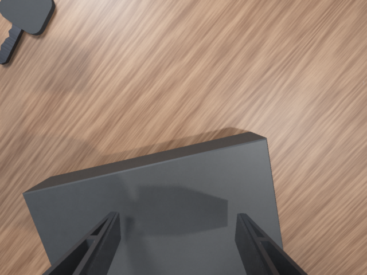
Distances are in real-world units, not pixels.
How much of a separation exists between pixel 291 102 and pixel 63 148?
16.3 centimetres

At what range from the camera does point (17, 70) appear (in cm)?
12.8

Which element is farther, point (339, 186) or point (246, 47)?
point (339, 186)

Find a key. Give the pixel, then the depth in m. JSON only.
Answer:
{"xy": [23, 21], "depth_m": 0.120}

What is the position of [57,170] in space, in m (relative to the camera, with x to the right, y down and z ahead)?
(-0.090, 0.024, 0.140)

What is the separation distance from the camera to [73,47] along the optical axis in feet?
0.415

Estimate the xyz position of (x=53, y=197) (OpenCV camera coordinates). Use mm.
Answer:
(-76, 35, 115)

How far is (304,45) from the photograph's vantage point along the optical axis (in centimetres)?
13.2

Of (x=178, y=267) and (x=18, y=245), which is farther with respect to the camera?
(x=18, y=245)

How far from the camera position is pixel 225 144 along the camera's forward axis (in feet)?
0.396

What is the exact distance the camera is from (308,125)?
141mm

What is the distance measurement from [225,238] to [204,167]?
0.161 ft

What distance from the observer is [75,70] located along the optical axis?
0.423 feet

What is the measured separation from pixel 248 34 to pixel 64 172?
6.23 inches

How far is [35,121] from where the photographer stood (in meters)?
0.134

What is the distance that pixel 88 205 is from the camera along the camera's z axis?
0.116 metres

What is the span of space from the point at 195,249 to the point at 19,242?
0.134 meters
